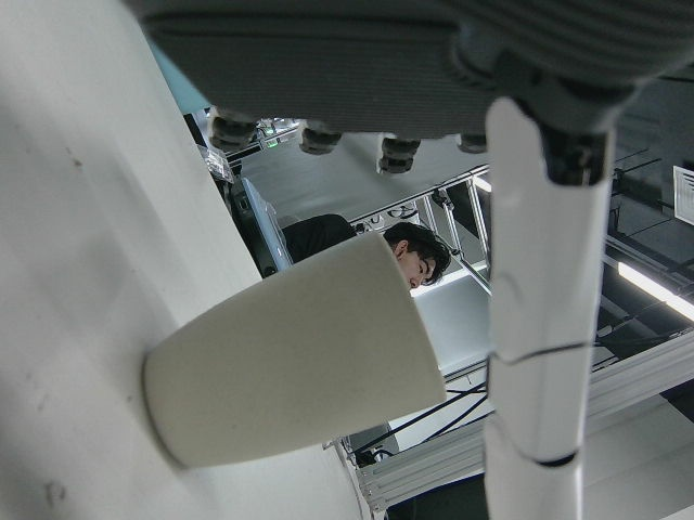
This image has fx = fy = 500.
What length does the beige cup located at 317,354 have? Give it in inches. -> 4.3 in
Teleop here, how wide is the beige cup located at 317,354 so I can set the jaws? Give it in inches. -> 2.6 in
